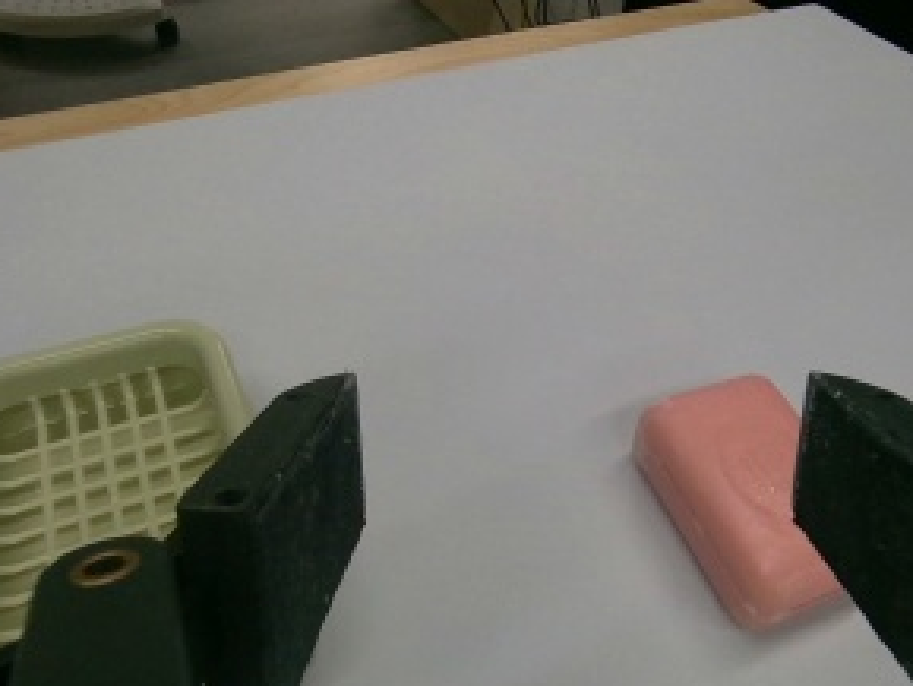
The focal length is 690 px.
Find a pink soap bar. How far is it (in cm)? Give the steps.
Location: (715, 441)
Endpoints: (703, 391), (770, 625)
Size in pixels = √((770 − 703)² + (625 − 391)²) = 243 px
Physical size ≈ 7.6 cm
Distance from the camera = focal length × physical size ÷ size in pixels = 690 × 7.6 ÷ 243 = 21.6 cm
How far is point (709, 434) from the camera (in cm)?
22.3
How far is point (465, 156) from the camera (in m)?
0.36
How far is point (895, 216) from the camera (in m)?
0.37
